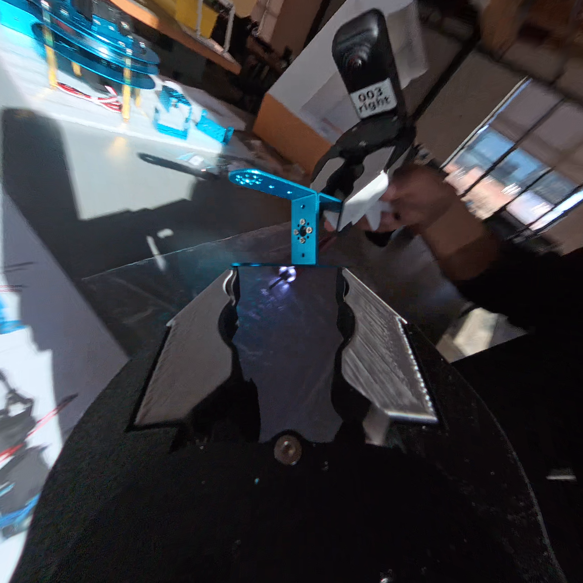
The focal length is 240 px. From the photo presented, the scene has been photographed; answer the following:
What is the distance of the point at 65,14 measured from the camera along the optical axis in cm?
25.0

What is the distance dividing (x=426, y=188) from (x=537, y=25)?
6.863 meters

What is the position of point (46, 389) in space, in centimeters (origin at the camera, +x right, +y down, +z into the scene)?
(-12.4, 5.0, 12.4)

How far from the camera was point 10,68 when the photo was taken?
267 mm

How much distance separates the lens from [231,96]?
11.622ft

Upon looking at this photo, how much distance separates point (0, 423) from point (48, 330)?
0.159 ft

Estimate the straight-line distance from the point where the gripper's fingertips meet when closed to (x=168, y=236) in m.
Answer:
0.147

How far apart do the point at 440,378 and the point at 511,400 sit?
236 millimetres

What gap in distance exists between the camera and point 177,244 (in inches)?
9.13

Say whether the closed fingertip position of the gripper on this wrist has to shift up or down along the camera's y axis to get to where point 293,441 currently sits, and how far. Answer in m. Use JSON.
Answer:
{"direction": "down", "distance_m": 0.048}

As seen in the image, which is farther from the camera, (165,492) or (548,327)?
(548,327)

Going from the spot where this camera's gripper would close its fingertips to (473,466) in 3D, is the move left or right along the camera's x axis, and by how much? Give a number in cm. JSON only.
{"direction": "right", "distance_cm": 3.9}

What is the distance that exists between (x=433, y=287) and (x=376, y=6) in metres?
0.512

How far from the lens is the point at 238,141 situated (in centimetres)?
49.5

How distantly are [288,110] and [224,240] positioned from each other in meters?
0.449

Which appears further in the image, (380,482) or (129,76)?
(129,76)

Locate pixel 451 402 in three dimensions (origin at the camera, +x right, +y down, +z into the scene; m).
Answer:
(0.042, 0.029, 0.065)

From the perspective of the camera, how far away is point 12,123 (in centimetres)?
22.3

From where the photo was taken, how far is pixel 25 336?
0.133 metres

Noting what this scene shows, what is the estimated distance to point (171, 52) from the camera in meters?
1.001

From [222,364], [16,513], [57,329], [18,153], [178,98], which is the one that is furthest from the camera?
[178,98]

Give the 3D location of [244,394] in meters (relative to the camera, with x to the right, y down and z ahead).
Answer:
(-0.033, 0.073, 0.172)

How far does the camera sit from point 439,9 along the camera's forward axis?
15.556 feet

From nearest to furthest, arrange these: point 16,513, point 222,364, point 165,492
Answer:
point 165,492 < point 222,364 < point 16,513

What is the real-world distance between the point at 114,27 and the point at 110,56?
0.123 ft

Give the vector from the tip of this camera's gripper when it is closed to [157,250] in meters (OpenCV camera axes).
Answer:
(-0.118, -0.022, 0.063)

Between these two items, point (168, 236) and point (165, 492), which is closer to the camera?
point (165, 492)
